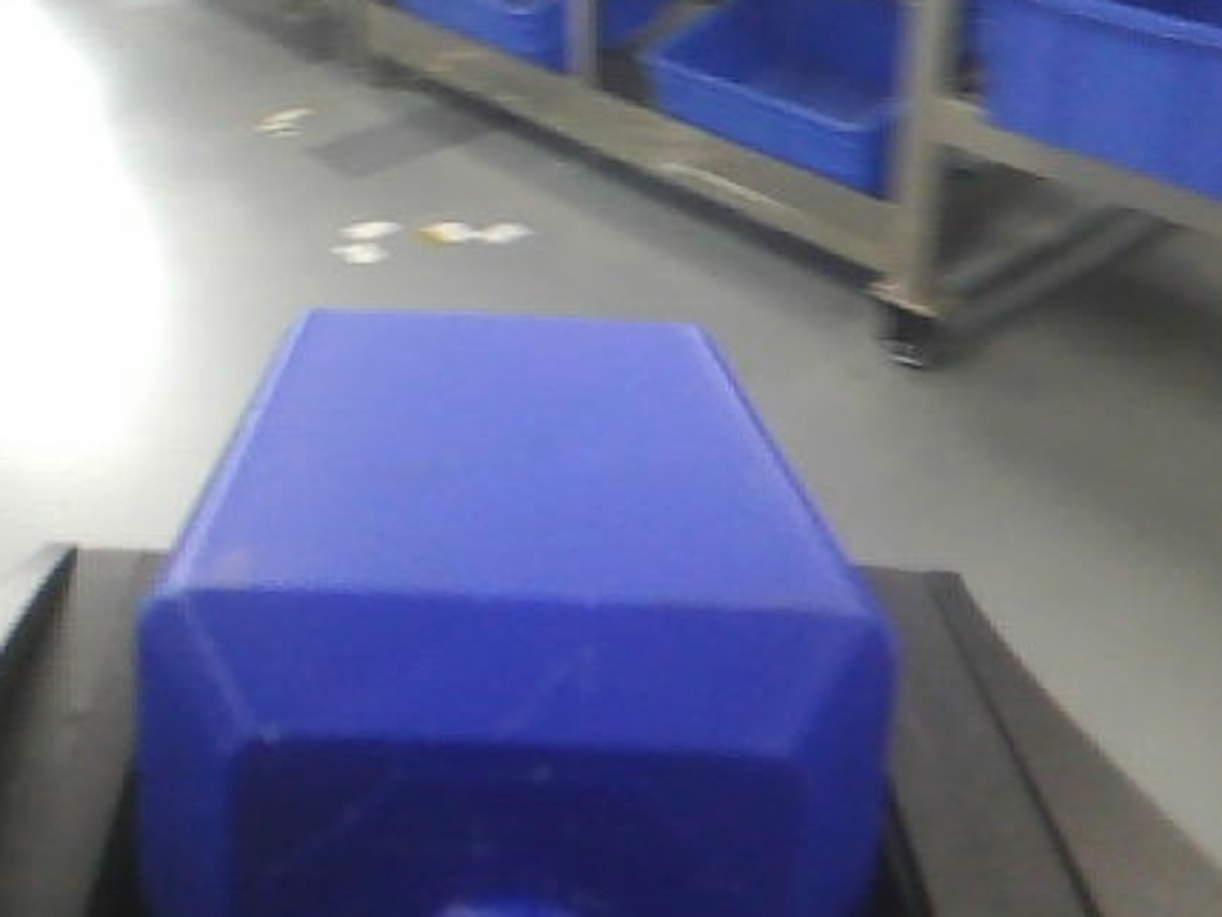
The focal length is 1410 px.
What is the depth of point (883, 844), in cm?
8.2
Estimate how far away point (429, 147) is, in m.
2.613
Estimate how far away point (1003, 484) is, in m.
1.713
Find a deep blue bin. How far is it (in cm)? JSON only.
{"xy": [518, 658], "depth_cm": 7.9}
